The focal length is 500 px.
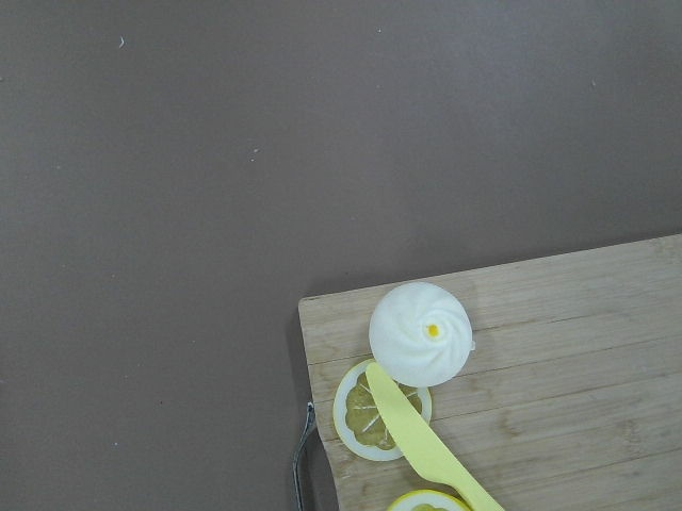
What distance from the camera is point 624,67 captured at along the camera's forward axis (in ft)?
1.208

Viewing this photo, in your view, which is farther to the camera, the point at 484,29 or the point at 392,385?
the point at 484,29

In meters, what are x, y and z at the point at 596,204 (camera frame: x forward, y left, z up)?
(0.345, -0.177, 0.037)

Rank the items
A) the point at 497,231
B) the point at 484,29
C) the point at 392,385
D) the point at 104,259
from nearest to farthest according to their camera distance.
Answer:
the point at 392,385 → the point at 104,259 → the point at 497,231 → the point at 484,29

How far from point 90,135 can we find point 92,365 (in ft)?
0.494

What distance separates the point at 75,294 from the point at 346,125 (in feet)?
0.681

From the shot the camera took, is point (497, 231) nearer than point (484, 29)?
Yes

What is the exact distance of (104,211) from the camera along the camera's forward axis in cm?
31.9

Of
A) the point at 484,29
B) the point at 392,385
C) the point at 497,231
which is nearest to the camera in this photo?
the point at 392,385

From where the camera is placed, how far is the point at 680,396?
30.9cm

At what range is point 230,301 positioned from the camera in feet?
1.028

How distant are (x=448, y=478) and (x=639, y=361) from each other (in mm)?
144

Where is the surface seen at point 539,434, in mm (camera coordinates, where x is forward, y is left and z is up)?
(297, -119, -106)

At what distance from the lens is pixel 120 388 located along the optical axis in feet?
0.978

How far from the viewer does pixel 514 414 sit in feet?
0.980

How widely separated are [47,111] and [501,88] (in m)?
0.314

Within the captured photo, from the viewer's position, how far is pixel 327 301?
30.3 centimetres

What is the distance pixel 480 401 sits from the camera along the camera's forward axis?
0.979ft

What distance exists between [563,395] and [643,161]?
181 mm

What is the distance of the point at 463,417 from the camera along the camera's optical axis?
0.970 ft

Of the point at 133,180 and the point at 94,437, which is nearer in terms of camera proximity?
the point at 94,437

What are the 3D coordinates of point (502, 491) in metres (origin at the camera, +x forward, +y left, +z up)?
(0.288, -0.094, -0.136)

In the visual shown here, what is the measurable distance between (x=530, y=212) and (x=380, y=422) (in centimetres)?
17.4
